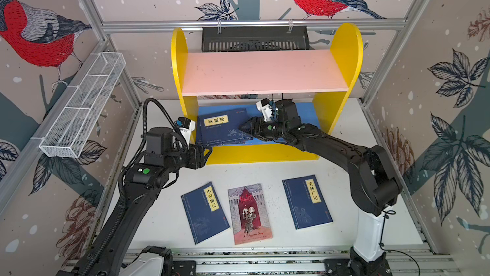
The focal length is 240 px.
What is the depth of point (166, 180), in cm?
58.5
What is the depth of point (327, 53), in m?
0.819
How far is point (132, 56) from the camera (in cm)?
107.0
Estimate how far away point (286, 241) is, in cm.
80.9
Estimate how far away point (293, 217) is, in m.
0.855
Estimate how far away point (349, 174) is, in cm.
53.8
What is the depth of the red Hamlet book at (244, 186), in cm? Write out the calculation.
Opposite edges: (227, 189), (261, 183)
Actual size: about 13.2 cm
Apparent size = sqrt((261 - 227)^2 + (189 - 183)^2) = 35 px
Depth = focal length * actual size / apparent size = 240 * 13.2 / 35 = 90.5 cm
